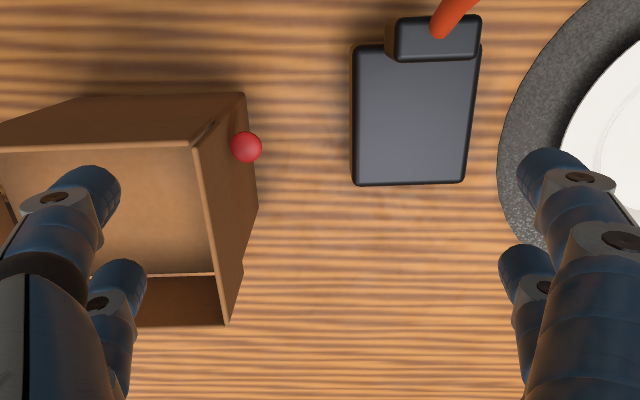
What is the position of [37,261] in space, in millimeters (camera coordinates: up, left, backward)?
(-12, 55, -74)

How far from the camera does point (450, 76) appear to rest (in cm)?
32.3

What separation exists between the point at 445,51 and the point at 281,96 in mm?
167

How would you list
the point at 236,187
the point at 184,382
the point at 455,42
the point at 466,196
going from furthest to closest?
1. the point at 184,382
2. the point at 466,196
3. the point at 236,187
4. the point at 455,42

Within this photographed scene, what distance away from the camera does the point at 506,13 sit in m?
0.343

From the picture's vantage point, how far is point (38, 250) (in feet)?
0.261

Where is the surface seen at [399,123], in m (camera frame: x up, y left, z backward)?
(0.068, -0.071, -0.340)

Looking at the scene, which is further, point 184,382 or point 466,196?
point 184,382

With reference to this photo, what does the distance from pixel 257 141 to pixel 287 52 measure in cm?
12.0

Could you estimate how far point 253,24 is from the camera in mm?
346

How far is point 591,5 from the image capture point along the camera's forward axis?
336 mm

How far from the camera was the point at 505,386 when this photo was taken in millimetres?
554

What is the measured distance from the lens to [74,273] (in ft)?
0.257

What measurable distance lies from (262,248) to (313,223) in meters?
0.069

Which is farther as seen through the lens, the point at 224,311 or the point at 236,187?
the point at 236,187

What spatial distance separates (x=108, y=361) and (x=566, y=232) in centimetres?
11.6

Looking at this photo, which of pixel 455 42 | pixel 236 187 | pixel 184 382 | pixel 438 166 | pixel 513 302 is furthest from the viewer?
pixel 184 382

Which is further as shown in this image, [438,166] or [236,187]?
[438,166]

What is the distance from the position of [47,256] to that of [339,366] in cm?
51.7

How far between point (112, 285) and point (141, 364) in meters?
0.490

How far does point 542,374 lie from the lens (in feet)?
0.171

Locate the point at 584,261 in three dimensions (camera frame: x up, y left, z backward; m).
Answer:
(-0.011, -0.048, -0.069)

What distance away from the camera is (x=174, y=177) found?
0.925ft
